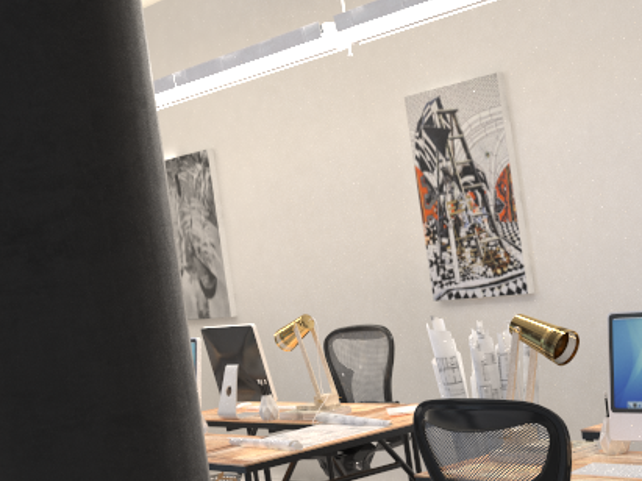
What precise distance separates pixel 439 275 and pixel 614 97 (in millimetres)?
1559

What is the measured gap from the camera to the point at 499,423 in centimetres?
383

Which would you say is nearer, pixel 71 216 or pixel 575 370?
pixel 71 216

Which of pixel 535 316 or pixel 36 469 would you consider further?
pixel 535 316

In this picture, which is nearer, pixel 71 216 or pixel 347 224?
pixel 71 216

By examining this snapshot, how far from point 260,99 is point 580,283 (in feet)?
9.32

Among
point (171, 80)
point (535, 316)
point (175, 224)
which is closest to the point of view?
point (171, 80)

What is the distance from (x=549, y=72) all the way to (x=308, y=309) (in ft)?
8.32

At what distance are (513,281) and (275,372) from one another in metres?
2.38

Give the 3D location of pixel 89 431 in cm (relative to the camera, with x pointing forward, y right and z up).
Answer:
(244, -41, -34)

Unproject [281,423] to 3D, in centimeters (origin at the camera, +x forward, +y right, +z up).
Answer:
(680, -19, -90)

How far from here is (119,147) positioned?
8.26 ft

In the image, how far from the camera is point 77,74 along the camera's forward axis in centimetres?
247

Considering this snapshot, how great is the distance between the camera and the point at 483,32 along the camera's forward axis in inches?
298

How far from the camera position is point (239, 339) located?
7.14m

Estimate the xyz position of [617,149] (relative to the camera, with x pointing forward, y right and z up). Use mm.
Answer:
(6962, 1447, 447)

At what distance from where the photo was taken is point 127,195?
8.26 feet

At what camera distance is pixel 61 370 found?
7.96 ft

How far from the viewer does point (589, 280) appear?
23.6 ft

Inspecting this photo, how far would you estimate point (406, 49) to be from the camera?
8.04 m

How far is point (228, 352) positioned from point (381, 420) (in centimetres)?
132

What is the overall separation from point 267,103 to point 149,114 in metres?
6.53

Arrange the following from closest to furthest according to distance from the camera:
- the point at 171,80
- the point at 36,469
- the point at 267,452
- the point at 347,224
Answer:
the point at 36,469 < the point at 267,452 < the point at 171,80 < the point at 347,224
